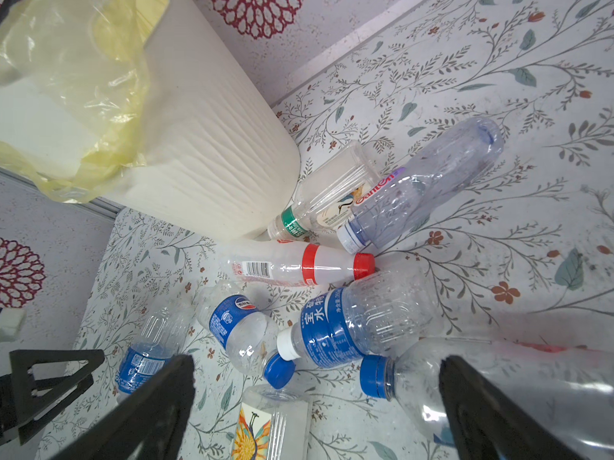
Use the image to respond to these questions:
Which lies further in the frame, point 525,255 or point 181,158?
point 181,158

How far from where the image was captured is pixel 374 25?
0.468 metres

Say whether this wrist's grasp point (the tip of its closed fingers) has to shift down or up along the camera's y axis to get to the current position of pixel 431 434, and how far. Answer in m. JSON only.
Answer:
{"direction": "down", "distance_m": 0.080}

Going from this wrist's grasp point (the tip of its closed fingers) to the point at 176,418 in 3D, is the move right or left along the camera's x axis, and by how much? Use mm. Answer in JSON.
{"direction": "left", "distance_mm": 46}

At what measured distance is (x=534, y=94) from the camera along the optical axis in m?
0.264

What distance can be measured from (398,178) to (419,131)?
11.3 cm

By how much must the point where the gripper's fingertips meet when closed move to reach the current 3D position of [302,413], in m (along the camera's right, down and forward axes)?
(-0.007, 0.115, 0.154)

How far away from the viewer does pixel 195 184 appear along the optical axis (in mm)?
306

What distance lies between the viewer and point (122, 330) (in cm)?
53.7

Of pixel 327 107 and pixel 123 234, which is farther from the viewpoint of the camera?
pixel 123 234

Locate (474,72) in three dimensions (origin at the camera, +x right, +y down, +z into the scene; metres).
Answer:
(0.216, -0.189, 0.314)

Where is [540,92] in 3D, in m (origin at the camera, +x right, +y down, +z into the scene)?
(0.253, -0.139, 0.261)

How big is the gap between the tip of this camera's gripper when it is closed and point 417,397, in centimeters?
13.1

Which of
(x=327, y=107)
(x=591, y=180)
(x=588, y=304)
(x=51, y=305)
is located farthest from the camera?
(x=51, y=305)

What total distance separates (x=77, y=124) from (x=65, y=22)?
6.4cm

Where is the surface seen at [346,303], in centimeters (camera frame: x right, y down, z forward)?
(3.6, 6.2, 23.1)

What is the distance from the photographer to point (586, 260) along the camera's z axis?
0.196m

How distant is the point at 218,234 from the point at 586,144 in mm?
437

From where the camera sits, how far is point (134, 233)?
68.5 centimetres

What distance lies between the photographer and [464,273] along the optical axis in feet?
0.790

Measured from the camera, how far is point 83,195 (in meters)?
0.252

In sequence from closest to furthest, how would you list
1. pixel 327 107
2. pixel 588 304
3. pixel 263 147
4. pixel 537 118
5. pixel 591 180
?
pixel 588 304
pixel 591 180
pixel 537 118
pixel 263 147
pixel 327 107

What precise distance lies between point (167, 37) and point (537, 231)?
372 millimetres

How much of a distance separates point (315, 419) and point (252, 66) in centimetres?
58.4

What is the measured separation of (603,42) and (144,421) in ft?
1.479

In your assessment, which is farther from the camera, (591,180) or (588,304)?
(591,180)

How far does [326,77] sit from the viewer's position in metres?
0.485
